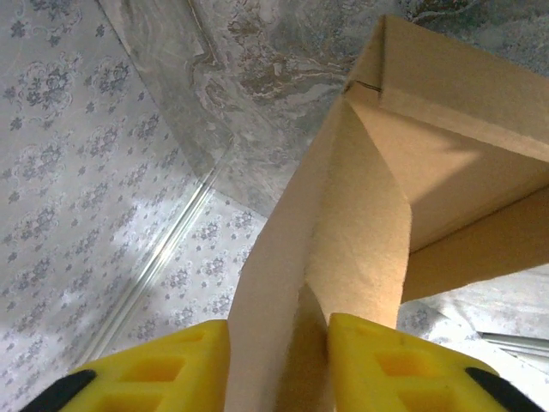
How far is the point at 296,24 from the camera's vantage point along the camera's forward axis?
22.8 cm

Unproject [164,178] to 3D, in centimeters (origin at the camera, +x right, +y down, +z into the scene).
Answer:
(-21.5, -5.5, 64.5)

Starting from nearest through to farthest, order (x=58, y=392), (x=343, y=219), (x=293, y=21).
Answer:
1. (x=58, y=392)
2. (x=343, y=219)
3. (x=293, y=21)

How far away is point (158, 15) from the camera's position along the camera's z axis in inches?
11.89

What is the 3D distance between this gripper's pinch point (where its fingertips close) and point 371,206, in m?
0.06

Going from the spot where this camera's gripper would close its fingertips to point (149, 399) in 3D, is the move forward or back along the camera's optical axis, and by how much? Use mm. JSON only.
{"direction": "back", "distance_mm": 34}

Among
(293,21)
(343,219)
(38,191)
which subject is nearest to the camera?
(343,219)

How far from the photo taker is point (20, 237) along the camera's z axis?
1.300 feet

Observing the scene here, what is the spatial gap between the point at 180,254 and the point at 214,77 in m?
0.53

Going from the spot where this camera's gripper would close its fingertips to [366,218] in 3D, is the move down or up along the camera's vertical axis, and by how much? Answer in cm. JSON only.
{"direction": "up", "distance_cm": 3.1}

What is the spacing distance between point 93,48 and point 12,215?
20.7 centimetres

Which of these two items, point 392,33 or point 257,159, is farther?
point 257,159

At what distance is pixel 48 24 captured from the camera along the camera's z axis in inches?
11.96

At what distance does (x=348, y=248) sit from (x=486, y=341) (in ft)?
2.71

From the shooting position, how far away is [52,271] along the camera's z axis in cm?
48.1

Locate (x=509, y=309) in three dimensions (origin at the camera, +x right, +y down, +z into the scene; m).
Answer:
(0.347, 0.153, 0.493)

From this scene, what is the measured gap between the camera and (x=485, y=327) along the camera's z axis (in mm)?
654

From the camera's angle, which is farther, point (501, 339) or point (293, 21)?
point (501, 339)

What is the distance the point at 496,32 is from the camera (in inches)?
6.53

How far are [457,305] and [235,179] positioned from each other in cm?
48.2

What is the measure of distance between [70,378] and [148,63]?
0.41 meters

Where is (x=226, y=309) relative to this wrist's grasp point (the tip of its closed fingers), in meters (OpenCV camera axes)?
(-0.113, 0.198, 0.664)

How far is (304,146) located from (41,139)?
28.5 cm

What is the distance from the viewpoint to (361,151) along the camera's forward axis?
126 mm

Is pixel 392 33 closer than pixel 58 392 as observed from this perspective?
No

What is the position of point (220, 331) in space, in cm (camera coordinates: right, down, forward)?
(-1.3, 3.0, 8.1)

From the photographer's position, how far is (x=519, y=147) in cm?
11.8
